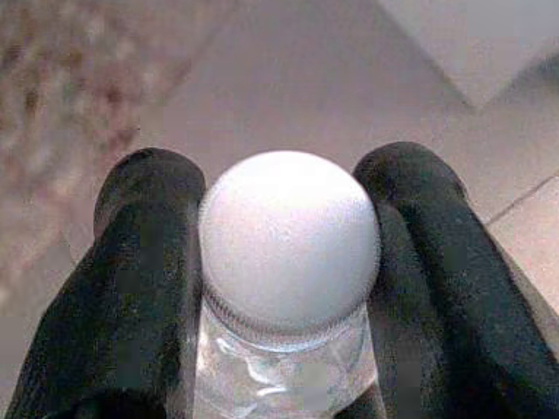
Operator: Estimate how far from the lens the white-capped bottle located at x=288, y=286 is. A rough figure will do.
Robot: 8 cm.
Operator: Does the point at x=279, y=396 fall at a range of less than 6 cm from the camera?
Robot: No.
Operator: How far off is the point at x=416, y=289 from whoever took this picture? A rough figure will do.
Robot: 7 cm.
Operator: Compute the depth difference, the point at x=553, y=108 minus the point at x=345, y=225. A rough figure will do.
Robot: 59 cm.
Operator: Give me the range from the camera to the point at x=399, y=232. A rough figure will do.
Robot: 8 cm.
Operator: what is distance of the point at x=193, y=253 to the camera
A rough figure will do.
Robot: 8 cm.
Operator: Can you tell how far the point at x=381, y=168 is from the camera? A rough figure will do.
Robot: 9 cm.
